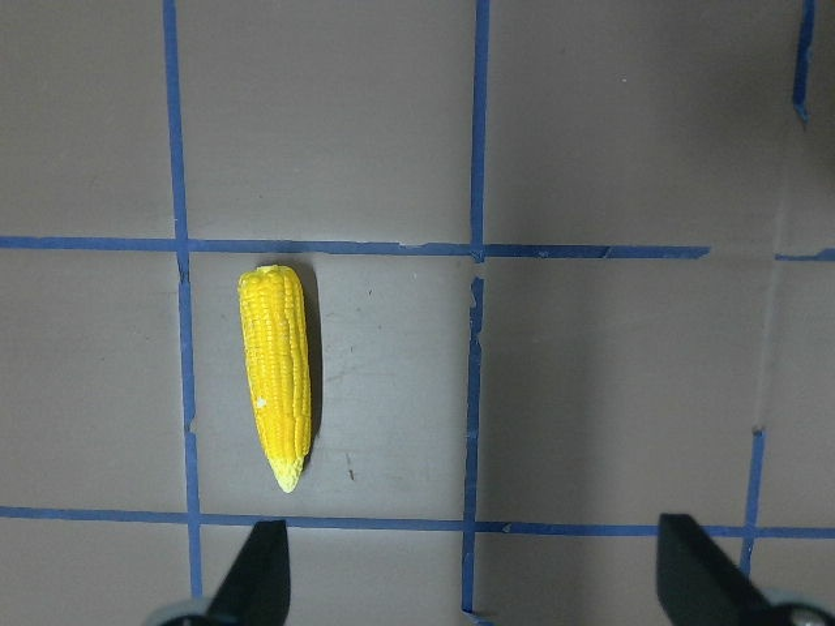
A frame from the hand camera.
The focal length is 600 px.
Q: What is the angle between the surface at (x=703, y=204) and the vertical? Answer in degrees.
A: 90°
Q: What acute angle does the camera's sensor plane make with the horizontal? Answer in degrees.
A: 9°
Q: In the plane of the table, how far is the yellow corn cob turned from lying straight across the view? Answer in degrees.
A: 86°
